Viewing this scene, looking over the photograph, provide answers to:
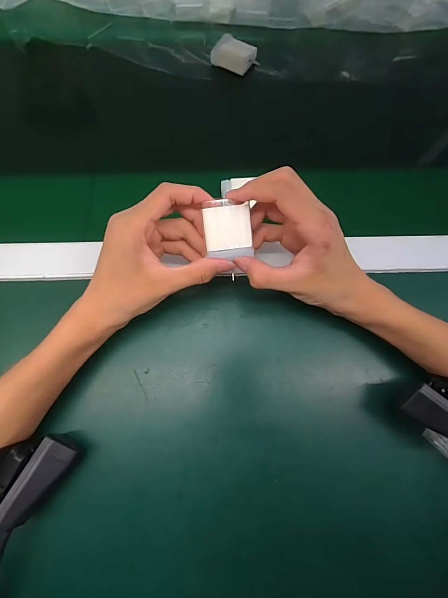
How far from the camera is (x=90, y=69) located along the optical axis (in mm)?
850

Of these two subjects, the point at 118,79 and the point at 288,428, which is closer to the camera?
the point at 288,428

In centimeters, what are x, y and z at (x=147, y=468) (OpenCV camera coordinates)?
(-6.9, 15.4, 28.6)

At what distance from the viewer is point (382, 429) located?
0.30 metres

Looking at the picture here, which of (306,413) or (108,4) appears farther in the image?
(108,4)

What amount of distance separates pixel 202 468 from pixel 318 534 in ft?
0.37

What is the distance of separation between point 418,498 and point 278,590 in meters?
0.14

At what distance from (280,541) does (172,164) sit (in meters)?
1.02

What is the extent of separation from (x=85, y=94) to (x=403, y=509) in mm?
1115

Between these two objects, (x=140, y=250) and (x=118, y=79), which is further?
(x=118, y=79)

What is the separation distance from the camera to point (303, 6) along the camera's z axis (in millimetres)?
434

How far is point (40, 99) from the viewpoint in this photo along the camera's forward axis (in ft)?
2.81

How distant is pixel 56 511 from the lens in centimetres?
27.6

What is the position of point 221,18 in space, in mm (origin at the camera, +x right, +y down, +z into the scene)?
(-4, -385, 432)

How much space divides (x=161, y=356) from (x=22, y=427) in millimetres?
125

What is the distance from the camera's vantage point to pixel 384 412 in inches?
11.97

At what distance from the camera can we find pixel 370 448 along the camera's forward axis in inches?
11.70

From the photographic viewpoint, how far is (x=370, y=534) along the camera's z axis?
0.27 metres

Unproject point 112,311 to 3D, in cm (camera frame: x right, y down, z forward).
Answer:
(-9.2, 1.1, 25.9)

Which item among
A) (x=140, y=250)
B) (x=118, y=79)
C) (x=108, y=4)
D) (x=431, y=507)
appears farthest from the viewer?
(x=118, y=79)

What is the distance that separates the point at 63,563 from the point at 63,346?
0.19 metres

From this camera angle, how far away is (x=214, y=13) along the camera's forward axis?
16.83 inches

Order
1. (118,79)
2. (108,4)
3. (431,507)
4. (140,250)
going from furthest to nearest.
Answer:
(118,79)
(108,4)
(431,507)
(140,250)
